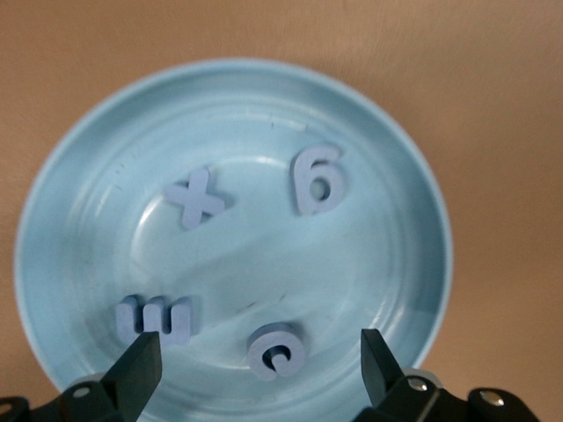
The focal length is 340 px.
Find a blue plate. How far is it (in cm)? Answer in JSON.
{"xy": [366, 263], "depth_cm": 18.2}
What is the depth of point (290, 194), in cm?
17.2
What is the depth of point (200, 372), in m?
0.185
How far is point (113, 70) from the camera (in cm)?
15.7
